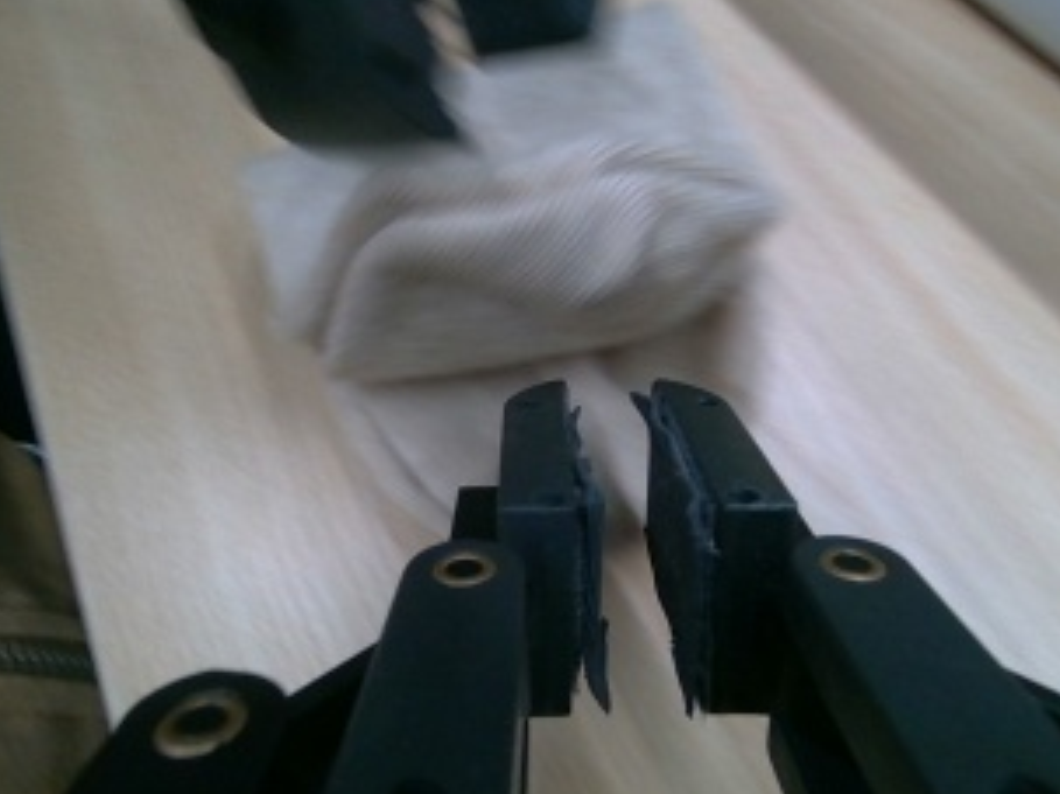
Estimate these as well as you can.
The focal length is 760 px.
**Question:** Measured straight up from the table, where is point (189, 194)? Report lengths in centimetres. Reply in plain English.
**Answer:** Relative to the table, the height of point (189, 194) is 0.0 cm.

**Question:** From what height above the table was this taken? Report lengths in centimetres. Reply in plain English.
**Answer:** The camera is 12.3 cm above the table.

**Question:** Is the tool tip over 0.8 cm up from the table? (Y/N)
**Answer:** Y.

